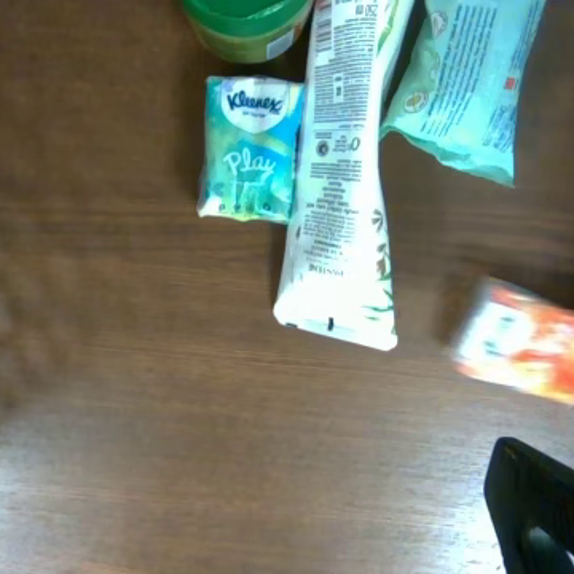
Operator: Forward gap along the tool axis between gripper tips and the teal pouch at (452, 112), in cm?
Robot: 20.3 cm
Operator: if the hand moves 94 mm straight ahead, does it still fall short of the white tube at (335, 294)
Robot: Yep
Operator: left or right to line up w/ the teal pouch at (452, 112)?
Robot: Right
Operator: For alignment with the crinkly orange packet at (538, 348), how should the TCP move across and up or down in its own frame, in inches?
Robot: 6.6 in to the right, 3.3 in down
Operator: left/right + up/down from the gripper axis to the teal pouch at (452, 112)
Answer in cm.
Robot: 10.9 cm to the right, 3.7 cm up
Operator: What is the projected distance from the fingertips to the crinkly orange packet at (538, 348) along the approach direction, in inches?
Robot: 6.8 in
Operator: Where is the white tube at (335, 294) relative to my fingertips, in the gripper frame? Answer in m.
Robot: 0.053 m to the right, 0.053 m down, 0.177 m forward
